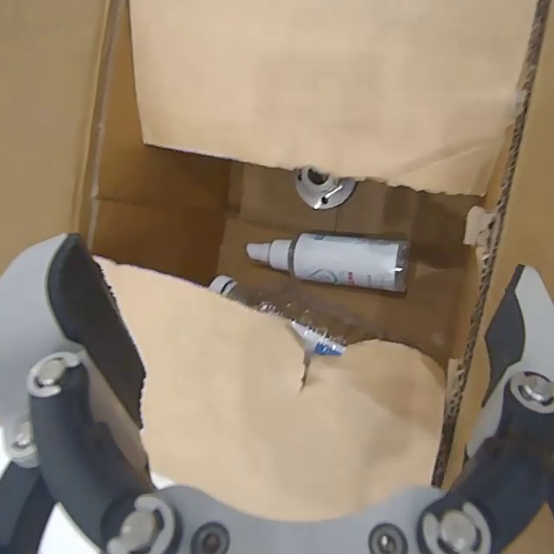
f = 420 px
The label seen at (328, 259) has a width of 3.8 cm.
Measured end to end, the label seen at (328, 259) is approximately 8.6 cm.
